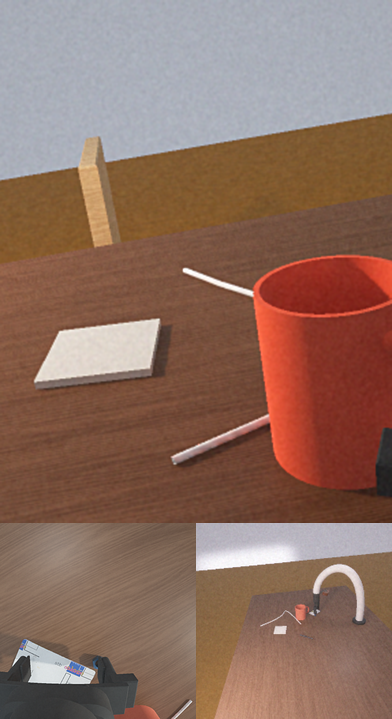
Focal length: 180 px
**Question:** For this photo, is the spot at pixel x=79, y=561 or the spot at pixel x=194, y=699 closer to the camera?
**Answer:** The spot at pixel x=79, y=561.

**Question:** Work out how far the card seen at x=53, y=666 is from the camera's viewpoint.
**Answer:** 179 millimetres.

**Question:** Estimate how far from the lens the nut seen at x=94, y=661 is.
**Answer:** 179 millimetres.

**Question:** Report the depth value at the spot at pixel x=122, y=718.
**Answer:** 182 millimetres.

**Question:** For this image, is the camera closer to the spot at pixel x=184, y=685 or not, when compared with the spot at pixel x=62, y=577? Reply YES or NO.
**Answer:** NO.

